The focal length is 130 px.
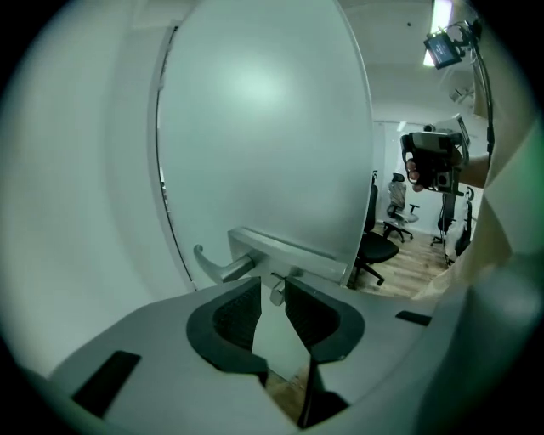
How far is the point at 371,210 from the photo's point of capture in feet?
3.934

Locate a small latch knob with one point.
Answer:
(276, 294)

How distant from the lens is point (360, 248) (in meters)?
1.035

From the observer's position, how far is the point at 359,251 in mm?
1008
